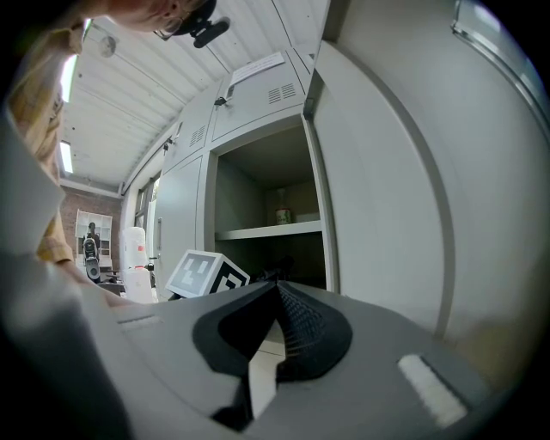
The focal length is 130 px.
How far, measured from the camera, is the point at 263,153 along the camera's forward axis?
34.0cm

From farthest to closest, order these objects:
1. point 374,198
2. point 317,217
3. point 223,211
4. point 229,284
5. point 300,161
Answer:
point 317,217 > point 300,161 > point 223,211 > point 229,284 > point 374,198

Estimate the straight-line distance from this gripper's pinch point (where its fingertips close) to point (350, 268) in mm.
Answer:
94

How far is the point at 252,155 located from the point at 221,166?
3.70 inches

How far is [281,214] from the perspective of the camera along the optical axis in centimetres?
55.6

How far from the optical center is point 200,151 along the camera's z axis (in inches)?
12.12

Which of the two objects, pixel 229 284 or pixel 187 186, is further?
pixel 187 186

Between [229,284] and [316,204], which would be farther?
[316,204]

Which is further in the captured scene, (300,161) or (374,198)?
(300,161)

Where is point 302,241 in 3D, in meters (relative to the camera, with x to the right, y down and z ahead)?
(0.119, 0.104, 0.557)

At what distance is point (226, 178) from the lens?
362mm

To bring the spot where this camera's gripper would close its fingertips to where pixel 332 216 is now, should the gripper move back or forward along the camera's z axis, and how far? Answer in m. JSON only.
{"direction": "forward", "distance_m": 0.061}

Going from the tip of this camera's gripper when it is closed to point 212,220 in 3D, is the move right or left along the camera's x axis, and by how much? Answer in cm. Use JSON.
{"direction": "left", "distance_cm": 13.7}

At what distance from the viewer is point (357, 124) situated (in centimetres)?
8.5

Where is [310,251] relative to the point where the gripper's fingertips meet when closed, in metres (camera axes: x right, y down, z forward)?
(0.157, 0.090, 0.432)

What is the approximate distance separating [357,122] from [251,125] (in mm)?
244

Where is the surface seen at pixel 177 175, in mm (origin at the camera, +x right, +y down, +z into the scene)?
(-309, -134, 340)

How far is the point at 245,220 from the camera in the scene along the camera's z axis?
0.444m

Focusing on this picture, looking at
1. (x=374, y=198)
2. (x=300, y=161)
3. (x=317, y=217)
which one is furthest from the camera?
(x=317, y=217)

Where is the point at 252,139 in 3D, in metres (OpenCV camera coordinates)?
(-0.054, -0.179, 0.265)

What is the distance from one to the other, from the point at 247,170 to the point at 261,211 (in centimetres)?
20.1

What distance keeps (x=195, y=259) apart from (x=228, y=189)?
0.828 feet

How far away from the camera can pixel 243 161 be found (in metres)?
0.373

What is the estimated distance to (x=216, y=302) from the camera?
0.064 metres

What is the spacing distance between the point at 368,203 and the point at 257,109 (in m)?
0.315

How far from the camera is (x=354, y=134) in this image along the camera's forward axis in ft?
0.312

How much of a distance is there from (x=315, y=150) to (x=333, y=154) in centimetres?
4.3
